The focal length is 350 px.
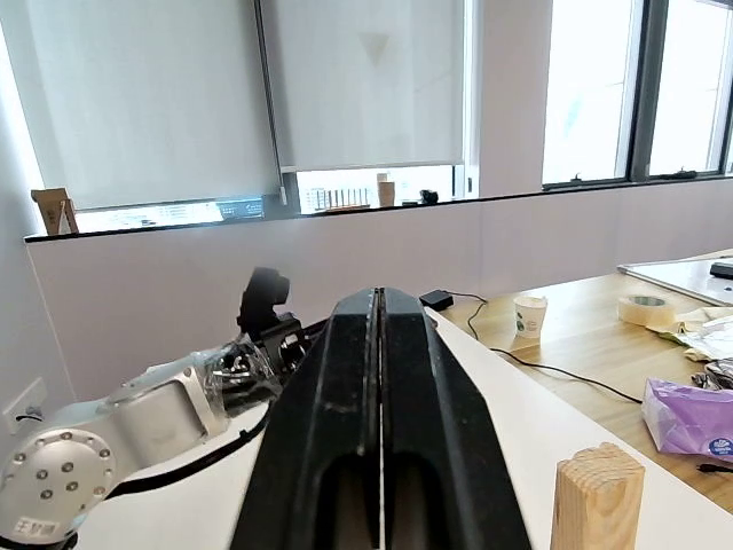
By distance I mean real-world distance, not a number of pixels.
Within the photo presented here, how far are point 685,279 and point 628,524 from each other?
1.28 m

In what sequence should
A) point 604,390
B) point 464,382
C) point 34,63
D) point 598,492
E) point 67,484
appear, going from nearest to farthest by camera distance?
point 464,382
point 598,492
point 67,484
point 604,390
point 34,63

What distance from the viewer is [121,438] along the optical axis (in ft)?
0.74

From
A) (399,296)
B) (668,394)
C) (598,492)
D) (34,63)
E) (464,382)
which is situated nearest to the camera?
(464,382)

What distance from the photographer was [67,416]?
0.23 meters

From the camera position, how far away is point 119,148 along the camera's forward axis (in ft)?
4.74

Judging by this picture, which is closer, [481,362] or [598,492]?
[598,492]

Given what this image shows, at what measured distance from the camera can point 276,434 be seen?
0.06 m

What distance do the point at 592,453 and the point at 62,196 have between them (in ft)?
6.00

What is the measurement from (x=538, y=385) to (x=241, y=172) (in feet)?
5.07

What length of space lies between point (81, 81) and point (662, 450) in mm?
2030

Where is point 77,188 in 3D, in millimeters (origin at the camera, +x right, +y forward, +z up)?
(-1233, 1434, 394)

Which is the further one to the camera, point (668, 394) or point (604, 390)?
point (604, 390)

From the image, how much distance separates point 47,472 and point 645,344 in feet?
3.17

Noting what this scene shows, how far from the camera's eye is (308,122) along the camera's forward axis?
1.69 m

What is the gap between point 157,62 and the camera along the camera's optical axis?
1409 mm

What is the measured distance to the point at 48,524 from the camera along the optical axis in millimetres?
206

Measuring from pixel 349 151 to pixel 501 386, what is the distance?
150.5 cm

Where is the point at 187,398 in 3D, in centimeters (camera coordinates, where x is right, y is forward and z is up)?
(-13.1, 24.3, -7.9)

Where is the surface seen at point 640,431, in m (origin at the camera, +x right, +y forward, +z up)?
(0.393, 0.516, -0.219)

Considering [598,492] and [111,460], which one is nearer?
[598,492]

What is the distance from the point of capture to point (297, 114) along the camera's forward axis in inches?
65.30

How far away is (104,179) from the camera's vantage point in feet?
4.78
